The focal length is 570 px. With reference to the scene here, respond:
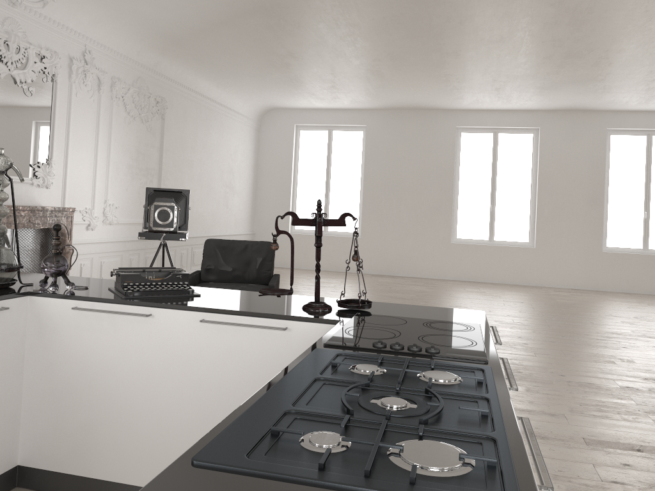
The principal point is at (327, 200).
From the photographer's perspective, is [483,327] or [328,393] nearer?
[328,393]

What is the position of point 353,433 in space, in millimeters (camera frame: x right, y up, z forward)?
(50, -446, 1082)

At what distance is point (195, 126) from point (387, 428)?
9901mm

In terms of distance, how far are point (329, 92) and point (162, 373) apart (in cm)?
965

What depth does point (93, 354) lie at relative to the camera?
2.49 meters

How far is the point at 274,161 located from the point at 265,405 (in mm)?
12611

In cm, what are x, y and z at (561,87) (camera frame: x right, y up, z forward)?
(424, 204, 1024)

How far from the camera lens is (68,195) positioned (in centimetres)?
718

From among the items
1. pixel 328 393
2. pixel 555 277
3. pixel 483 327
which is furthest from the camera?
pixel 555 277

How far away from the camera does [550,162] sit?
1226 centimetres

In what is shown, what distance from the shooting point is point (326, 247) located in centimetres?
1331

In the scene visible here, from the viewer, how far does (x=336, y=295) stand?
30.5 feet

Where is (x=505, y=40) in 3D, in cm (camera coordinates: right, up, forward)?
(244, 219, 776)

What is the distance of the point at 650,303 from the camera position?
10253 millimetres

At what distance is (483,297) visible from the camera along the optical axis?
989 centimetres

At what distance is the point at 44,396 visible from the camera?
2.54 metres

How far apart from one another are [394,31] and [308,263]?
702 cm

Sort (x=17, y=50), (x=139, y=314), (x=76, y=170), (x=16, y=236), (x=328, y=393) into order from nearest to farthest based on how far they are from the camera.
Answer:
(x=328, y=393) < (x=139, y=314) < (x=16, y=236) < (x=17, y=50) < (x=76, y=170)

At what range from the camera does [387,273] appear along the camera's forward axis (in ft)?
42.5

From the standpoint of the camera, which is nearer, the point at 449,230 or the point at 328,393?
the point at 328,393

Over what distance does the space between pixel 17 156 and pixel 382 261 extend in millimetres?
8398

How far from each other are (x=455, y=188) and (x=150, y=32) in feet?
24.6

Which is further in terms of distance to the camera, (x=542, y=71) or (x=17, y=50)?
(x=542, y=71)
